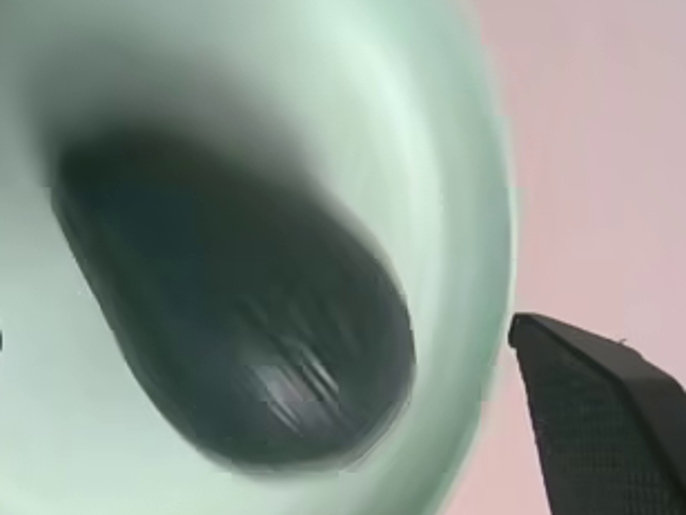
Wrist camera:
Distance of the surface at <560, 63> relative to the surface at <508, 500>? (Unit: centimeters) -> approx. 14.1 cm
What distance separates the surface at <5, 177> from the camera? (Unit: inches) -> approx. 6.8 in
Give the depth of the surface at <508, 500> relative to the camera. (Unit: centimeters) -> approx. 30.4 cm
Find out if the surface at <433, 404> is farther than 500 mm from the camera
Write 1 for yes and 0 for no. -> 0
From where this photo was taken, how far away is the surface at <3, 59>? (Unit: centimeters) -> approx. 17.1 cm
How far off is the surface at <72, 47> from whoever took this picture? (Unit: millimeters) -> approx. 180 mm
